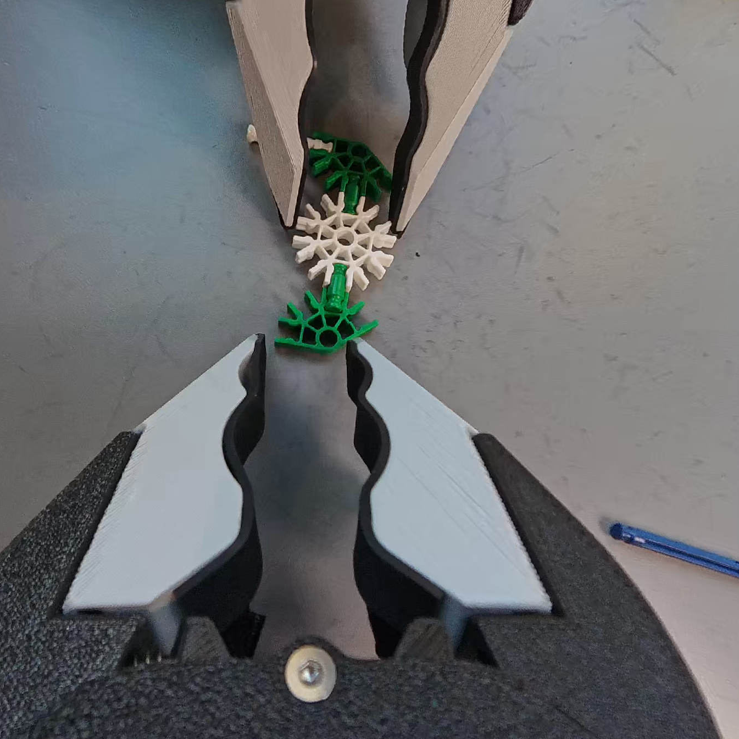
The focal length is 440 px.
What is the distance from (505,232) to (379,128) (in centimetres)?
6.7

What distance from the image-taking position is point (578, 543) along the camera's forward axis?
0.076 meters

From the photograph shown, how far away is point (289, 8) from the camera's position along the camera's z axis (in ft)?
0.393

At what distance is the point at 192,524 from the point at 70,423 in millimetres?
100

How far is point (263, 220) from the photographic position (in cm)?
16.9

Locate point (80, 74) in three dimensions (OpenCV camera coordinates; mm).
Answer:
(-113, -114, 164)

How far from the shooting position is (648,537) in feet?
0.558

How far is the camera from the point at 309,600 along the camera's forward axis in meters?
0.144

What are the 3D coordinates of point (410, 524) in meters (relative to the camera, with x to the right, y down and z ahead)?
(0.006, 0.026, 0.075)

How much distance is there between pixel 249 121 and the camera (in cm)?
17.6

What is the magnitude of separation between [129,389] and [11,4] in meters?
0.162

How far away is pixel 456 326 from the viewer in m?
0.178

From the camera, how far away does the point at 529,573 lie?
2.75 inches

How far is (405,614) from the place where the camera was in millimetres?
70

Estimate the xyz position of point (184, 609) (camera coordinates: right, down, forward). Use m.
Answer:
(-0.027, 0.035, 0.059)

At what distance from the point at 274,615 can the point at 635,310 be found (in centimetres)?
18.1
